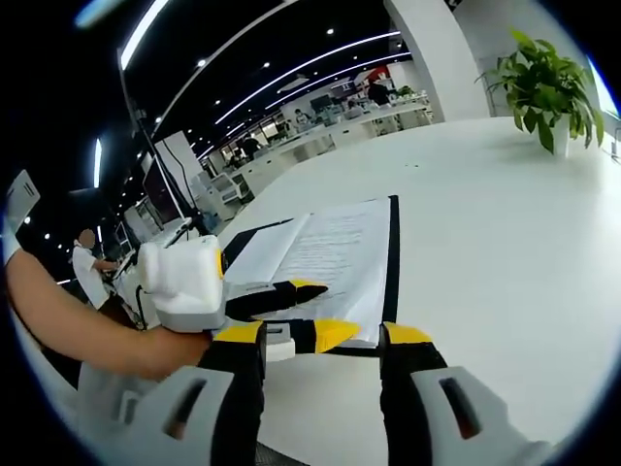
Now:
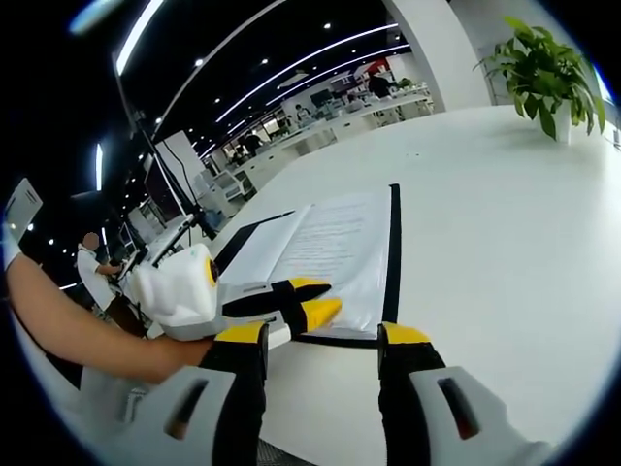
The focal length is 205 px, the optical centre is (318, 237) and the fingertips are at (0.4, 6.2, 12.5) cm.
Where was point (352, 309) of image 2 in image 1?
[353, 319]
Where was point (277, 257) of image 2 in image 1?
[277, 264]
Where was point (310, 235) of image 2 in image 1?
[309, 244]
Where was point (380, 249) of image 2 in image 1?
[380, 260]
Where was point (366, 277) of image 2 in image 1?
[366, 287]
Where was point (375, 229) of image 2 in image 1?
[375, 240]
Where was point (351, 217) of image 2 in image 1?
[351, 228]
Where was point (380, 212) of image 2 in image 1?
[380, 223]
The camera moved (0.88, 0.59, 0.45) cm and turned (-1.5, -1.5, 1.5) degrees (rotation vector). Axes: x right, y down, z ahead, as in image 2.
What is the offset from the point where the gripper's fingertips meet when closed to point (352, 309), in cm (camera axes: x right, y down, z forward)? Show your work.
Match in image 1: (353, 319)
Lens distortion: small
Corrected for the turn = (353, 319) rotated by (1.5, 1.5, -1.5) degrees = (360, 312)
Shift in x = 360 - 352 = 8 px, too small to triangulate
Depth by eye ≈ 20.3 cm
Right of the camera ≈ 3.5 cm
Down from the camera ≈ 7.5 cm
Offset = (right, down, depth) - fingertips = (3.5, 7.5, 20.3) - (0.4, 6.2, 12.5) = (3.1, 1.3, 7.8) cm
Is that point where the fingertips would close? no
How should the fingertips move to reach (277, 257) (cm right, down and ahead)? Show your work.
Match in image 1: (277, 264)
Lens distortion: small
Corrected for the turn = (277, 264) rotated by (1.5, 1.5, -1.5) degrees = (283, 259)
Shift in x = 283 - 277 = 6 px, too small to triangulate
Depth by eye ≈ 35.9 cm
Right of the camera ≈ -7.4 cm
Down from the camera ≈ 3.6 cm
Offset = (right, down, depth) - fingertips = (-7.4, 3.6, 35.9) - (0.4, 6.2, 12.5) = (-7.8, -2.6, 23.4) cm
Is that point where the fingertips would close? no
